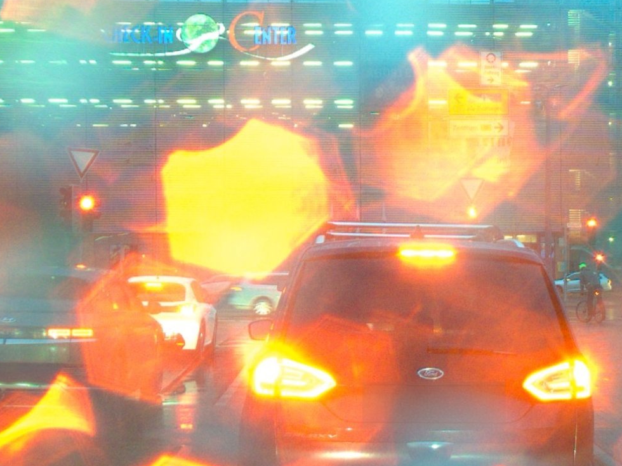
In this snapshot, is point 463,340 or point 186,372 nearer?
point 463,340

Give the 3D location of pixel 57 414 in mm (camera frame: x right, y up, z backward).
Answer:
(-2406, -1653, -9991)

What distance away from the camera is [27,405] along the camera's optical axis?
32.5ft

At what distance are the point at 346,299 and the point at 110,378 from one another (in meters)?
5.73

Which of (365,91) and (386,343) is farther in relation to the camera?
(365,91)

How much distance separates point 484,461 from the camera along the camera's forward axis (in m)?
4.58

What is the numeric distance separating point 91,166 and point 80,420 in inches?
666

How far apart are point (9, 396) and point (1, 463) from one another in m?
0.60

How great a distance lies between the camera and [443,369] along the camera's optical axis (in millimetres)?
4627

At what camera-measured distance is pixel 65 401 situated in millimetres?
9935

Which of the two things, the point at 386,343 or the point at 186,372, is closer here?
the point at 386,343

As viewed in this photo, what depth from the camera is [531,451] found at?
4.55m

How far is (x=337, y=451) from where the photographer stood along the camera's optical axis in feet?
15.2

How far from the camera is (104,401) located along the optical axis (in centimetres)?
1006

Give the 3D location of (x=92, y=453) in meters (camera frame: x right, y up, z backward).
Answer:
(-2.04, -1.99, -9.83)

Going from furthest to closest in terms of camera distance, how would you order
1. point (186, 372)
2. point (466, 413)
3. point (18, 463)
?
1. point (186, 372)
2. point (18, 463)
3. point (466, 413)

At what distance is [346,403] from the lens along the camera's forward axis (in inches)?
185

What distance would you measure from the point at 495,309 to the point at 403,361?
18.9 inches

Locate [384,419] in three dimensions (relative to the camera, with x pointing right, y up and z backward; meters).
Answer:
(0.33, -0.81, -4.62)

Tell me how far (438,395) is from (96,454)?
583 centimetres

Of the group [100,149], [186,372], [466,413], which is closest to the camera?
[466,413]

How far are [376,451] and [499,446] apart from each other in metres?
0.57

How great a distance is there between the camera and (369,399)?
184 inches
